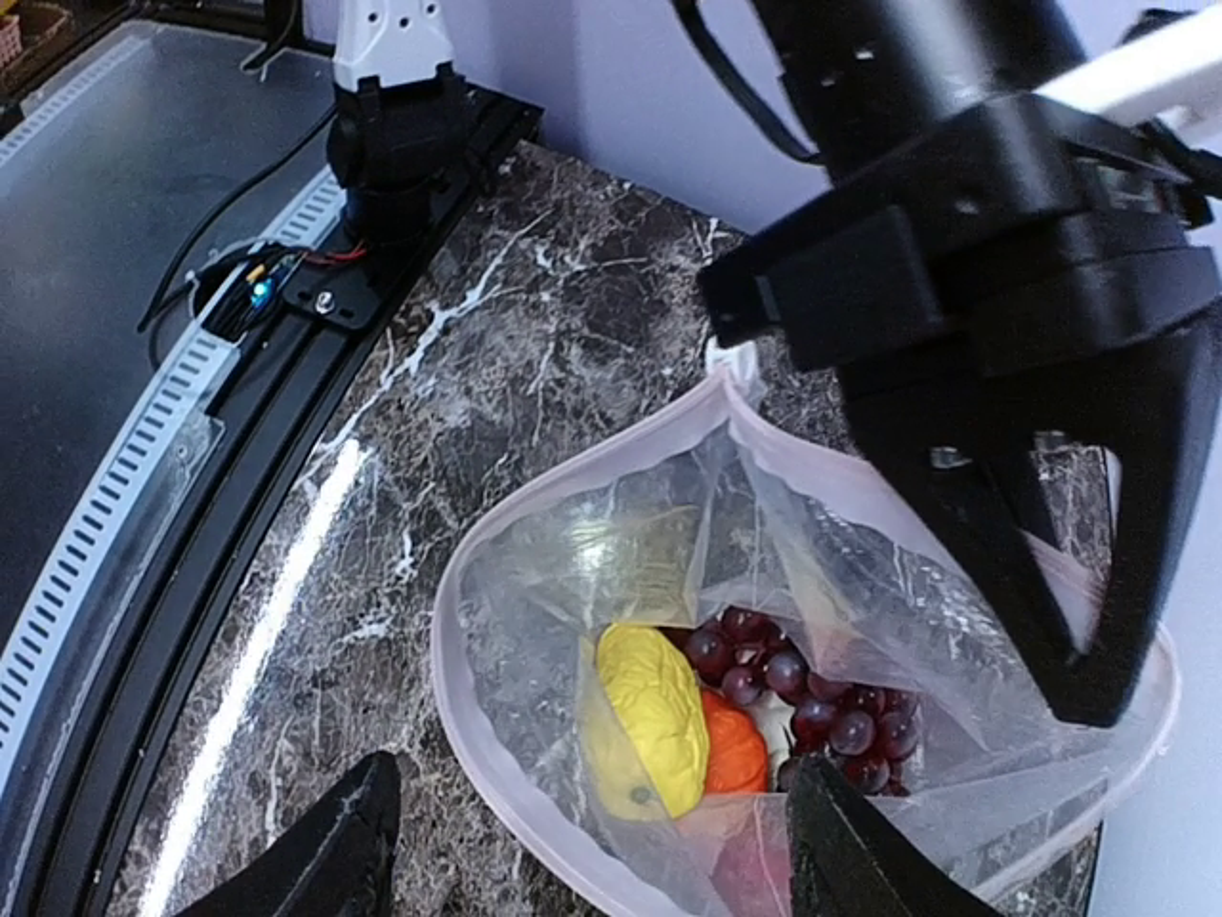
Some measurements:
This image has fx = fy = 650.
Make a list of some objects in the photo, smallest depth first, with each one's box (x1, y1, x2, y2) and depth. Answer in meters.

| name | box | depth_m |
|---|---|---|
| red grape bunch | [666, 608, 922, 797] | 0.244 |
| orange-red fruit | [701, 690, 769, 795] | 0.268 |

